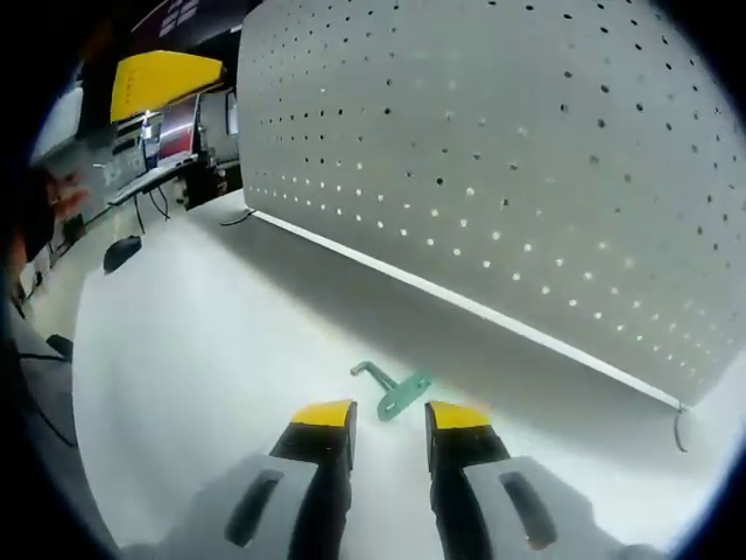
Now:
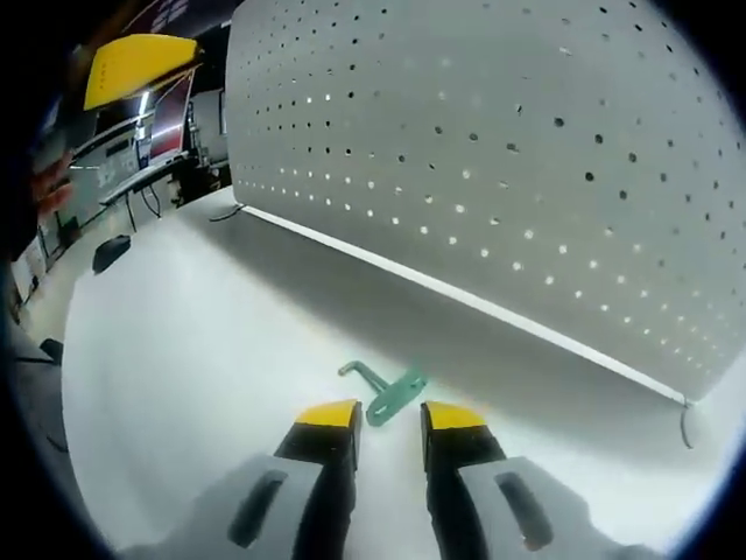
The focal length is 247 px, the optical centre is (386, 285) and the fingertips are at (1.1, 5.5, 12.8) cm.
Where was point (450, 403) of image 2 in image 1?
[454, 403]
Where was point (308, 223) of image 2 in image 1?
[319, 231]
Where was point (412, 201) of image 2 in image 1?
[419, 214]
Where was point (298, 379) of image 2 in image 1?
[306, 380]
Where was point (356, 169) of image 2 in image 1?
[366, 182]
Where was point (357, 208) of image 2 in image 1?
[367, 219]
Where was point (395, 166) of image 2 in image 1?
[404, 181]
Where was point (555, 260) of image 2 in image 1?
[552, 272]
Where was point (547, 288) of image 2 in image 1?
[544, 297]
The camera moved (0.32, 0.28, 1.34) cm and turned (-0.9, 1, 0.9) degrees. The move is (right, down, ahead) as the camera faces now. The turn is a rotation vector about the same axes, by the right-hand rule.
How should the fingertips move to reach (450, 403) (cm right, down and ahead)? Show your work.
Same point in image 1: (454, 403)
Lens distortion: too large to triangulate
Estimated depth ≈ 12.8 cm
Right of the camera ≈ 3.7 cm
Down from the camera ≈ 6.9 cm
Offset = (right, down, depth) − fingertips = (3.7, 6.9, 12.8) − (1.1, 5.5, 12.8) = (2.6, 1.4, 0.0) cm
Is that point where the fingertips would close? maybe
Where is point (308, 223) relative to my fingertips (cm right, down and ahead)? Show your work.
Same point in image 1: (319, 231)
Lens distortion: small
Corrected for the turn = (319, 231) rotated by (0.9, -1, -0.9) degrees = (313, 228)
Disparity in x = 313 − 308 = 5 px, too small to triangulate
Estimated depth ≈ 26.2 cm
Right of the camera ≈ -8.8 cm
Down from the camera ≈ -7.0 cm
Offset = (right, down, depth) − fingertips = (-8.8, -7.0, 26.2) − (1.1, 5.5, 12.8) = (-9.9, -12.5, 13.4) cm
Is that point where the fingertips would close? no
